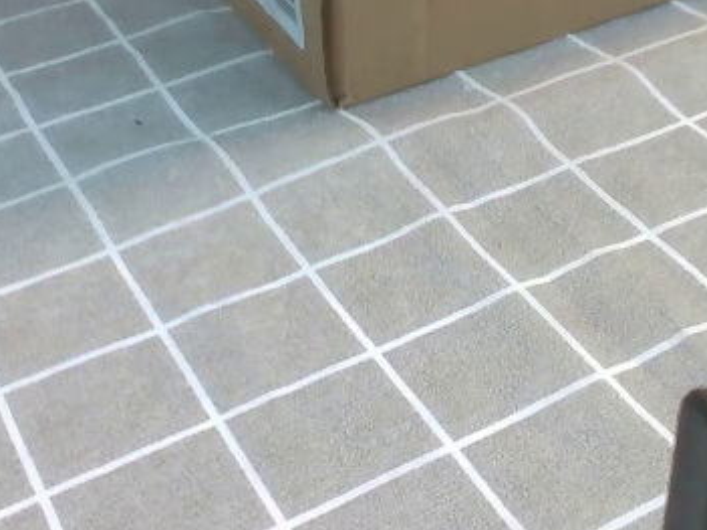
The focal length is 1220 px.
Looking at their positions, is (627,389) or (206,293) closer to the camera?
(627,389)

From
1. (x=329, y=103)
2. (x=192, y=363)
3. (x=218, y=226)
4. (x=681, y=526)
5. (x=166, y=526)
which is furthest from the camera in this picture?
(x=329, y=103)

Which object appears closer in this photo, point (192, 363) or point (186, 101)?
point (192, 363)

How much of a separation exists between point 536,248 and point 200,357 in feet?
0.349

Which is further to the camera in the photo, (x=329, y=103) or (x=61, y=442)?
(x=329, y=103)

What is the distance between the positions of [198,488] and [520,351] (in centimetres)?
9.6

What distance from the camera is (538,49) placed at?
450mm

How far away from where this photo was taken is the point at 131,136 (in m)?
0.420

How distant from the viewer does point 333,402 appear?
1.073 feet

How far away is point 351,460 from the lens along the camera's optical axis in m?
0.313

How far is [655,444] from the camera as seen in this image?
12.37 inches

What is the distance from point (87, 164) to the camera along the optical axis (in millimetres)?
407

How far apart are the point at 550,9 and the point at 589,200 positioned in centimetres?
9.3

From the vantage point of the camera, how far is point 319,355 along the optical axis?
340 millimetres

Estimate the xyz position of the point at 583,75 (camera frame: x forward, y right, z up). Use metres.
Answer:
(0.436, 0.081, 0.067)

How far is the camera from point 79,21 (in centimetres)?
47.8

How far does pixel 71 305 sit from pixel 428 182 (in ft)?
0.392

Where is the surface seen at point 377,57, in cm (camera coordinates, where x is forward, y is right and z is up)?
(41.8, 0.8, 7.1)

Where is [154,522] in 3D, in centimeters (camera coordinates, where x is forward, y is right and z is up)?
(30.0, -4.9, -6.3)

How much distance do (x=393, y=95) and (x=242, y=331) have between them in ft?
0.403

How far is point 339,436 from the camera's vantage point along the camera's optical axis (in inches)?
12.56

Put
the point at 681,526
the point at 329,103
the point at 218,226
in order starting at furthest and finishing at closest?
1. the point at 329,103
2. the point at 218,226
3. the point at 681,526

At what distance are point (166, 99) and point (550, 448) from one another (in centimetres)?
20.0
